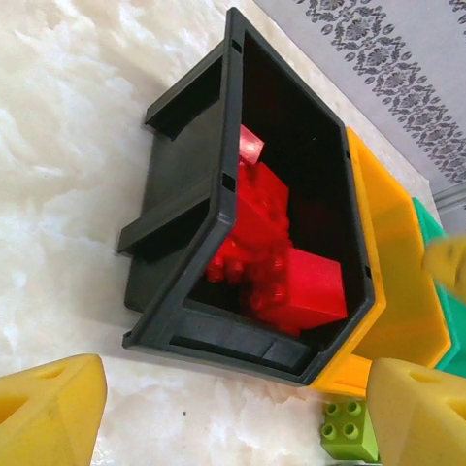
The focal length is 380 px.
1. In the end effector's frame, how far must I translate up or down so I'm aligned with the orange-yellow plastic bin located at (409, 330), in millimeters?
Shift 128 millimeters down.
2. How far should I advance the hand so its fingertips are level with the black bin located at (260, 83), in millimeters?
Close to 187 millimeters.
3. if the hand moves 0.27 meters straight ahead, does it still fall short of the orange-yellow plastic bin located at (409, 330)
no
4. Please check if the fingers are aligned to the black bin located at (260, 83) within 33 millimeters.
no
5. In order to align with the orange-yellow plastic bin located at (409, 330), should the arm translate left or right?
Pretty sure it's right.
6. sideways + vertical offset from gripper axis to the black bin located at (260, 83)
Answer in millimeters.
Go 15 millimeters right and 53 millimeters up.
